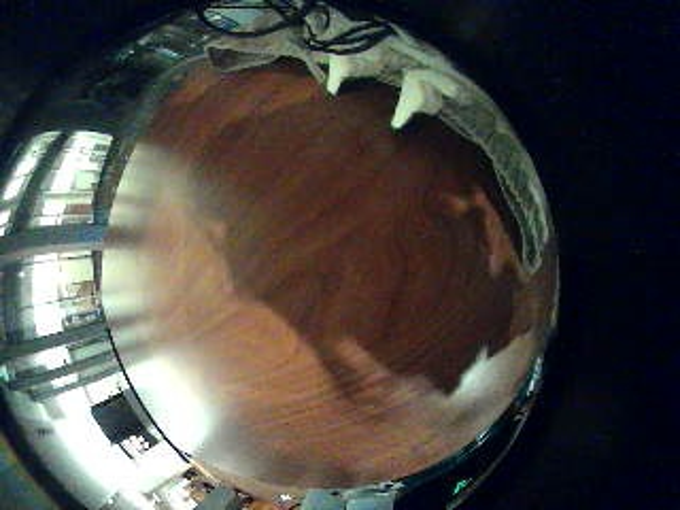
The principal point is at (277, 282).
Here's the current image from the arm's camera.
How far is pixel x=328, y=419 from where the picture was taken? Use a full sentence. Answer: In this image, the depth of pixel x=328, y=419 is roughly 71 mm.
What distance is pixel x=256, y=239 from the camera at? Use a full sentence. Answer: From the viewpoint of this photo, pixel x=256, y=239 is 78 mm away.
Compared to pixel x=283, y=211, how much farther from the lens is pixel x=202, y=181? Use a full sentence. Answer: The additional distance from the camera to pixel x=202, y=181, beyond pixel x=283, y=211, is 21 mm.
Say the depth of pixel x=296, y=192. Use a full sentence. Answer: The estimated depth of pixel x=296, y=192 from the camera is 66 mm.
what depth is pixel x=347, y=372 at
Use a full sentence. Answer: In this image, the depth of pixel x=347, y=372 is roughly 64 mm.
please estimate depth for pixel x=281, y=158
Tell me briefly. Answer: The distance from the camera to pixel x=281, y=158 is 66 mm.
